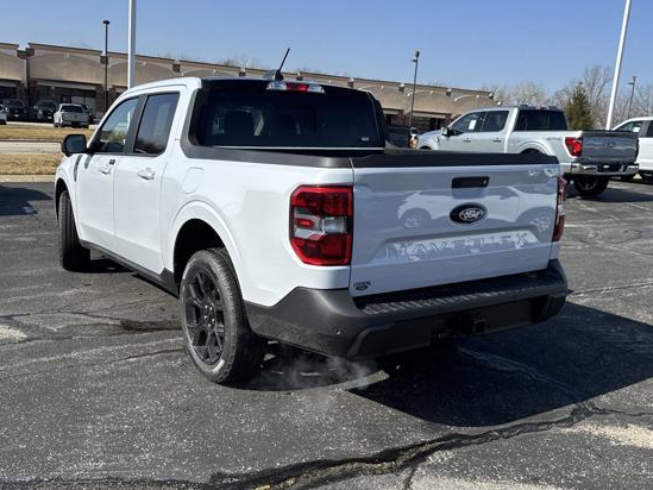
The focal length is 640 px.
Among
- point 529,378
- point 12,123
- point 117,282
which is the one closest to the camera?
point 529,378

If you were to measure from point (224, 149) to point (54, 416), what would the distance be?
1.82 m

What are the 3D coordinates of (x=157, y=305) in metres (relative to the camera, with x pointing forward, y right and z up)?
(5.73, -1.51, -0.54)

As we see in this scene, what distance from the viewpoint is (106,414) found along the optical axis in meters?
3.67

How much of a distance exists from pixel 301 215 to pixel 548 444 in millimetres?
1857

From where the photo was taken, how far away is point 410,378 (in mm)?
4322

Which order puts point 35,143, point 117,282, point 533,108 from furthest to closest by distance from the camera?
point 35,143, point 533,108, point 117,282

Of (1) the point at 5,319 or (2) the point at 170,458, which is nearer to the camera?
(2) the point at 170,458

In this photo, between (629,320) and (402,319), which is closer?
(402,319)

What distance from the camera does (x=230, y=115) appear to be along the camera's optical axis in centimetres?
462

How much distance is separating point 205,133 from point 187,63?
58472 mm

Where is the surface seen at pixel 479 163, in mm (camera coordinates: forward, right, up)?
(3586, 856, 454)

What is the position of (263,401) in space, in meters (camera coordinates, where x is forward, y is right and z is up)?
(3.89, -0.38, -0.95)

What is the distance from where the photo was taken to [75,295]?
5.96 m

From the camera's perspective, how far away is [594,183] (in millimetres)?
15873

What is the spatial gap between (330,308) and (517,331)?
108 inches

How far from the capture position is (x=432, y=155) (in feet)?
11.5

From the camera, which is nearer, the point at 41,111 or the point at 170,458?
the point at 170,458

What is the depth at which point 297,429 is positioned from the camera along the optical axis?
3563 mm

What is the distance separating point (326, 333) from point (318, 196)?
0.68m

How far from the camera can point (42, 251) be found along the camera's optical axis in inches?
305

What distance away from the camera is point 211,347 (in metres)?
4.06

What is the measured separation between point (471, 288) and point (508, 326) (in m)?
0.38
